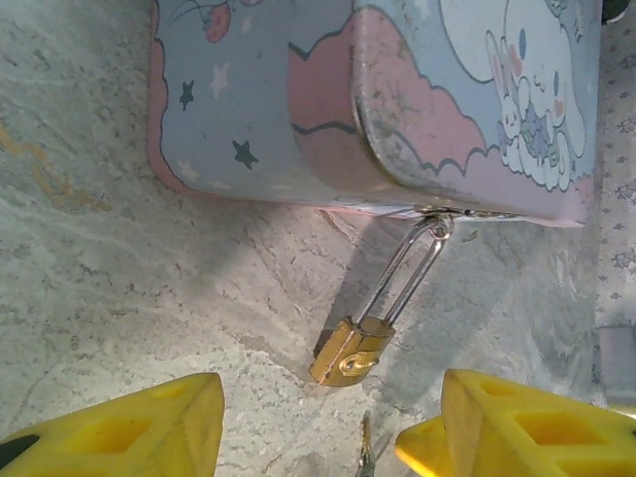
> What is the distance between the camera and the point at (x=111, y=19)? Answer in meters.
~0.102 meters
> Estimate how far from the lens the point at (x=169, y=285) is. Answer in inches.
~4.5 inches
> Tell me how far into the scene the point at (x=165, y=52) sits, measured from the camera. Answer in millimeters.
~102 millimeters
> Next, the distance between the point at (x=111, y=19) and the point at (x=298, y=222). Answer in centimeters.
~8.2 centimeters
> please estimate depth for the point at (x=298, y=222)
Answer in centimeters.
~15.1 centimeters
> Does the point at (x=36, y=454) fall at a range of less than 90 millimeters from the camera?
yes
